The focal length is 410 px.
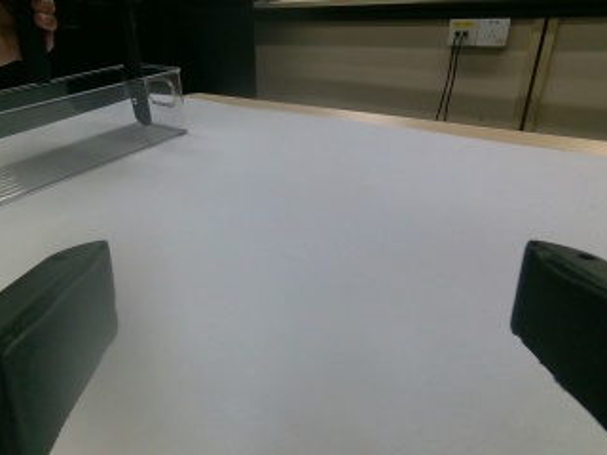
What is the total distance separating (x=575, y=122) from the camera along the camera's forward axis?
1.347 metres

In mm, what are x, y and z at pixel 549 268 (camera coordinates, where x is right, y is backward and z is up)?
(48, -83, -8)

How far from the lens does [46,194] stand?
1.148 ft

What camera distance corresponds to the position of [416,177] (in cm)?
35.0

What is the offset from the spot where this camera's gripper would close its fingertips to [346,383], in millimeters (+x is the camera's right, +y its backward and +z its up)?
(17, -64, -58)

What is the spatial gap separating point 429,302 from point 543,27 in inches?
54.26

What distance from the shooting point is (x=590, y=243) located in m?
0.259

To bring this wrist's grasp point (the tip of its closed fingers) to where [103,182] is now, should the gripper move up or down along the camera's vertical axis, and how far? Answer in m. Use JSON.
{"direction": "up", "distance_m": 0.050}

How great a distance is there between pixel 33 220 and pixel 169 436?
0.785 ft

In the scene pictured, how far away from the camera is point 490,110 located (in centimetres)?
143.1

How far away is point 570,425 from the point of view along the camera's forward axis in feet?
0.521

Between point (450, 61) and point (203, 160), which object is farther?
point (450, 61)

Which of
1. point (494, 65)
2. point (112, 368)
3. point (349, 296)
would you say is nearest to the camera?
point (112, 368)

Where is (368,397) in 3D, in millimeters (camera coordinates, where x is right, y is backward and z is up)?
(27, -171, -70)

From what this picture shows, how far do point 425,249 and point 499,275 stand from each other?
4.3cm

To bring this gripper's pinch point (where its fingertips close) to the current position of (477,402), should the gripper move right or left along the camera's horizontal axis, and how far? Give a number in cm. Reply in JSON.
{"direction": "right", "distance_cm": 6.8}

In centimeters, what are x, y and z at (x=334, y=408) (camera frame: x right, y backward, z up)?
(1.2, -16.7, -7.3)

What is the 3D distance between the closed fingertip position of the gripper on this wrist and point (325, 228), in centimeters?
17.4

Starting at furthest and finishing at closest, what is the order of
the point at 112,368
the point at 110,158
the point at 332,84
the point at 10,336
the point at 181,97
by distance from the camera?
the point at 332,84 → the point at 181,97 → the point at 110,158 → the point at 112,368 → the point at 10,336

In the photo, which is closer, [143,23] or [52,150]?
[52,150]

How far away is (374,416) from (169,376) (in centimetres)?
9.0

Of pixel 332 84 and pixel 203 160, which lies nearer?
pixel 203 160

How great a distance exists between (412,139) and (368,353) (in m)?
0.292

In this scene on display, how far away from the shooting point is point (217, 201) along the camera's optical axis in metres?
0.326

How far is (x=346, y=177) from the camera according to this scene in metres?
0.357

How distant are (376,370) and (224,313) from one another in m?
0.083

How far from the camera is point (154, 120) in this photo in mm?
435
